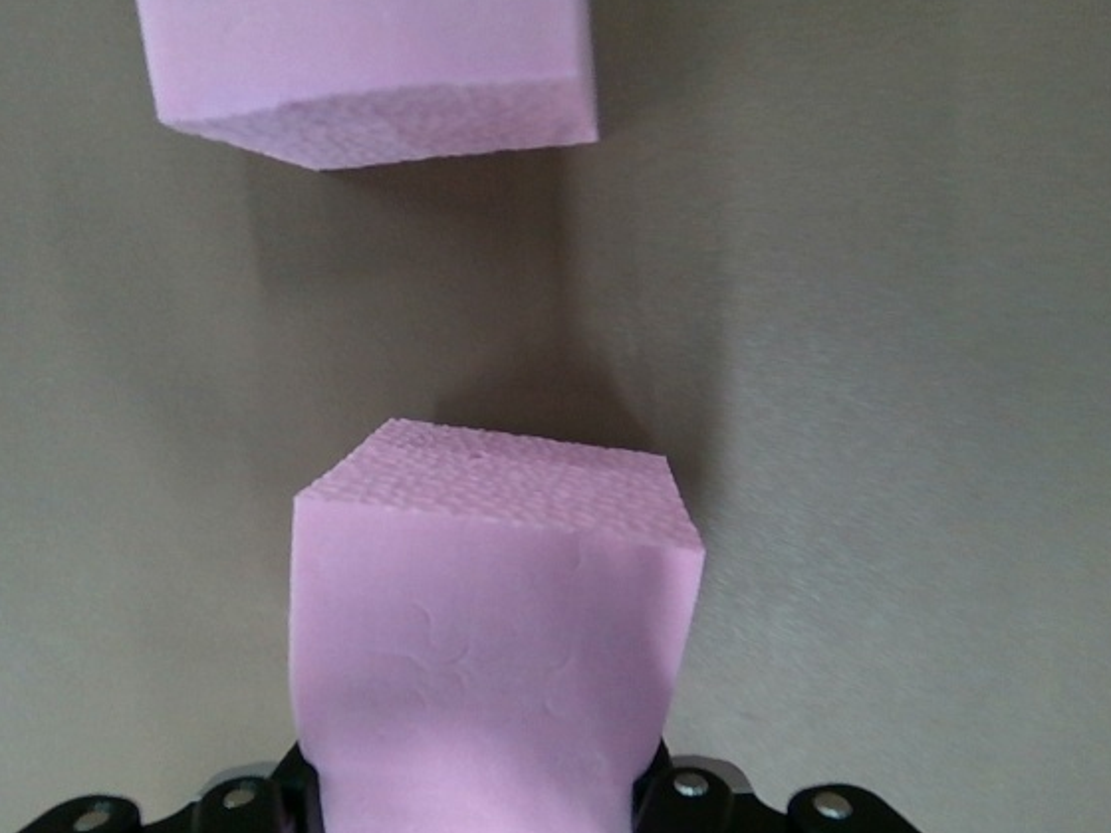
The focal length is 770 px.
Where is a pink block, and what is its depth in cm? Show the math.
Location: (496, 584)
Opposite edges: (290, 631), (671, 688)
Span in the image = √((671 − 290)² + (688 − 631)²) = 385 px
Physical span ≈ 5.7 cm
Distance from the camera = focal length × physical span ÷ span in the image = 770 × 5.7 ÷ 385 = 11.4 cm
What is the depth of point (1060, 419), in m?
0.16
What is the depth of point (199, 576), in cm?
19.1
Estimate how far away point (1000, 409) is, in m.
0.16
